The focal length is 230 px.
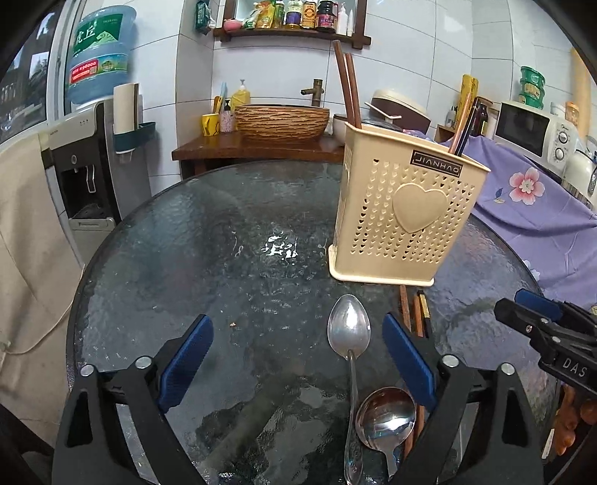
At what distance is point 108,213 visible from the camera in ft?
1.966

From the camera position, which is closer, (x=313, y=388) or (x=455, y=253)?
(x=313, y=388)

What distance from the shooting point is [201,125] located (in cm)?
89.6

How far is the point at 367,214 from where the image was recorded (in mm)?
193

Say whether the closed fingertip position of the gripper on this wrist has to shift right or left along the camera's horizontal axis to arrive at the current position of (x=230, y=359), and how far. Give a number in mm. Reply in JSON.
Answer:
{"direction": "left", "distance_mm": 54}

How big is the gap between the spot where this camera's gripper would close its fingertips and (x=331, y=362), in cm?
7.3

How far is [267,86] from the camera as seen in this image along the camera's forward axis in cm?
93.1

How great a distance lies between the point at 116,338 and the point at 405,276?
310 mm

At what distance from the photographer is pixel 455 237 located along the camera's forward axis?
19.9 centimetres

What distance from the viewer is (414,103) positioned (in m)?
0.814

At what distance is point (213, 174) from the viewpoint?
18.89 inches

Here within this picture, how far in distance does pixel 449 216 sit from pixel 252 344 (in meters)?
0.215

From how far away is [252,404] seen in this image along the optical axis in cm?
13.6

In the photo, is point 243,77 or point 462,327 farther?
point 243,77

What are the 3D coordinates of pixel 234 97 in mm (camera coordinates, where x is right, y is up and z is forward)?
(-305, 740, 895)

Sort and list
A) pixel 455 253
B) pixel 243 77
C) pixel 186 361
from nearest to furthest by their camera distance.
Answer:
pixel 186 361, pixel 455 253, pixel 243 77

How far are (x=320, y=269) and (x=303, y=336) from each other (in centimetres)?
9.1

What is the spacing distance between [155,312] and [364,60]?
131.0 centimetres

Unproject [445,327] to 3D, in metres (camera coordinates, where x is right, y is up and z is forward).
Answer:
(0.157, -0.081, 0.197)

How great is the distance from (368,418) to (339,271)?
154 millimetres

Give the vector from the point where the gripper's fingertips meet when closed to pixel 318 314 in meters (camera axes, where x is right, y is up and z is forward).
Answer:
(0.019, -0.024, 0.077)

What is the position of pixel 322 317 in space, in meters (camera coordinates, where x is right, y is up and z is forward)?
(0.023, -0.061, 0.205)

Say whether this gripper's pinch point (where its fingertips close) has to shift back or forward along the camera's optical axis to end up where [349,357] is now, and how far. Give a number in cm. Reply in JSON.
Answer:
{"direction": "forward", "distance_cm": 4.2}

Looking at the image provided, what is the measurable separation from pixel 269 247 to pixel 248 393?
0.583ft

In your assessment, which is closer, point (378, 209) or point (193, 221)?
point (378, 209)

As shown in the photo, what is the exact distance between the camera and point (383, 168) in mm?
164

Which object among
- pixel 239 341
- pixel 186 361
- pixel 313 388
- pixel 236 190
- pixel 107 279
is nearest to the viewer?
pixel 186 361
